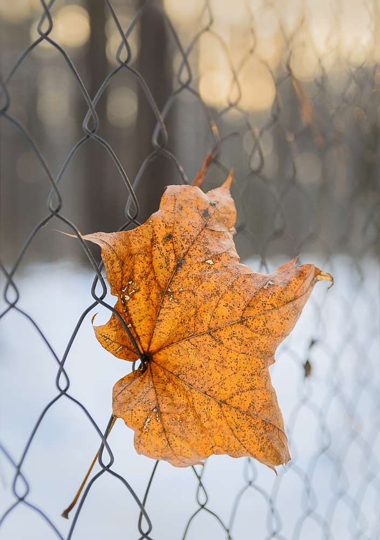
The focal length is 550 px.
what depth is the leaf stem at
Give it in centimetres.
22.5 cm

what depth is the spot at (x=107, y=250) at
Give it in centimetres.
22.0 cm

what depth is the spot at (x=198, y=416) at
Give it in centimetres.
22.6 cm

